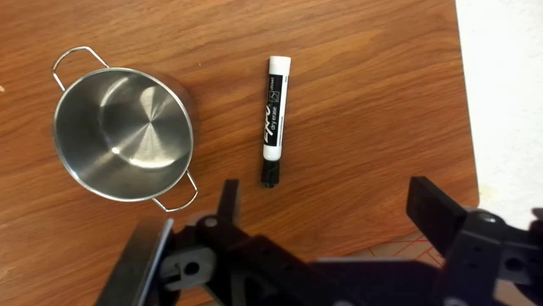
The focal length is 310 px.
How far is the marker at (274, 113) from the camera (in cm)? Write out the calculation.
Actual span ≈ 12.1 cm
Edge pixels: (267, 187), (280, 56)
Apparent span = √((280 − 267)² + (187 − 56)²) = 132 px
Depth = focal length × actual span / apparent span = 310 × 12.1 / 132 = 28.4 cm
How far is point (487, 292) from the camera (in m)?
0.07
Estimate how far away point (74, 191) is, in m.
0.29
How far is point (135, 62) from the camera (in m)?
0.27
